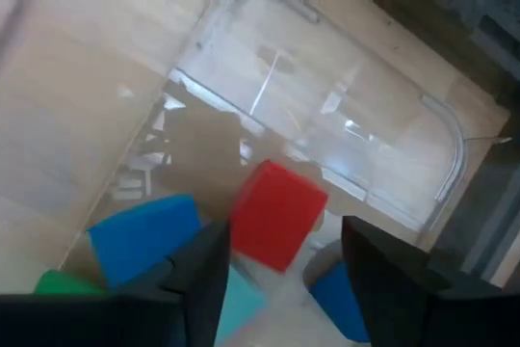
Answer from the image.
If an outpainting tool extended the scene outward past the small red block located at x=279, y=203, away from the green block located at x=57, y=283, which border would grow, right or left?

Right.

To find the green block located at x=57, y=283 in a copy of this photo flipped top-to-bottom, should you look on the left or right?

Left.

